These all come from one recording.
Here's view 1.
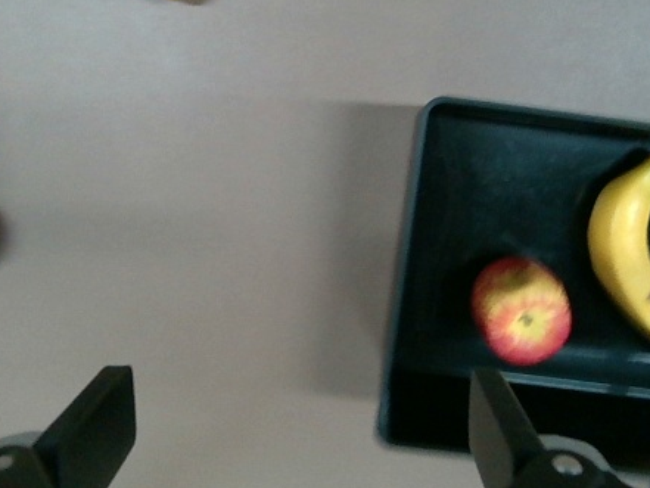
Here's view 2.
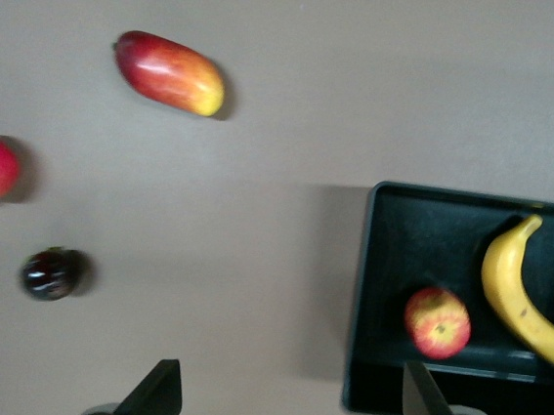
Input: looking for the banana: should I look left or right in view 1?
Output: right
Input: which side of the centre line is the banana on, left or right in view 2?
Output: right
